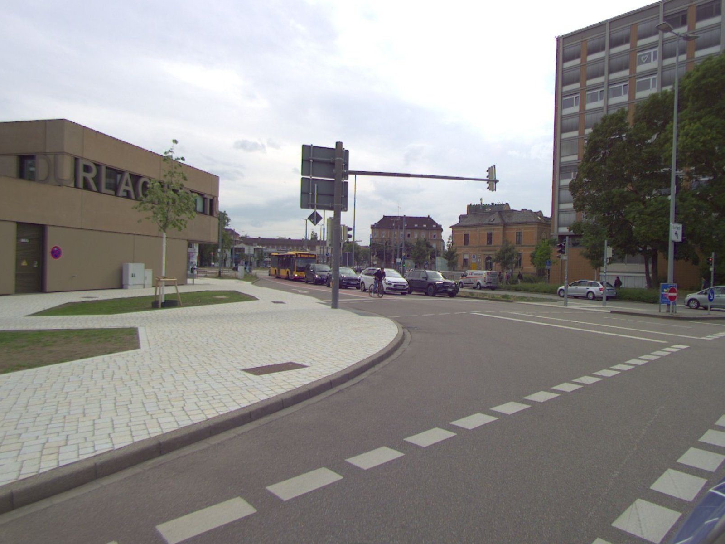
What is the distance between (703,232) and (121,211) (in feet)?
132

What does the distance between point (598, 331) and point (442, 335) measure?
4136mm

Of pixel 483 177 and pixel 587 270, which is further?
pixel 587 270

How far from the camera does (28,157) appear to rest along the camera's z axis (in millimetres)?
20834

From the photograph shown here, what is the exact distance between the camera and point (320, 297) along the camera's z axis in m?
23.0

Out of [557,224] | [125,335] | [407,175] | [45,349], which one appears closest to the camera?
[45,349]

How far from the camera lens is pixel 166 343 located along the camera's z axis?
867 centimetres

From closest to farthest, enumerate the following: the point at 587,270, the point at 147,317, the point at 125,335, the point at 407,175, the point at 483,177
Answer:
the point at 125,335
the point at 147,317
the point at 407,175
the point at 483,177
the point at 587,270

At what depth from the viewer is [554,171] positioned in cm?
7144

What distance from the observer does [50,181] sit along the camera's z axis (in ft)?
66.3

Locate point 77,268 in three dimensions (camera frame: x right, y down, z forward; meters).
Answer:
(-13.31, -0.15, 21.02)

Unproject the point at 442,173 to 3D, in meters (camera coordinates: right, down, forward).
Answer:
(3.43, -4.06, 19.32)

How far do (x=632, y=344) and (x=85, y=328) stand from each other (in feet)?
40.7

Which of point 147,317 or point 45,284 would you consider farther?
point 45,284

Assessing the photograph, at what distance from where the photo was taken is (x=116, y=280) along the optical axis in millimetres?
23396

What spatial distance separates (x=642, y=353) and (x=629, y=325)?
209 inches

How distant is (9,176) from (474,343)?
1901 cm

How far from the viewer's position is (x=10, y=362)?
690 centimetres

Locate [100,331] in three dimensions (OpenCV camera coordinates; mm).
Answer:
(-5904, 1295, 10166)

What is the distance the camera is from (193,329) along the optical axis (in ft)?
34.8

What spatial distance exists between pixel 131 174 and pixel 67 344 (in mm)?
18491

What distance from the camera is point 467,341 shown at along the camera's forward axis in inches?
375

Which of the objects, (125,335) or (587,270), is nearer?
(125,335)
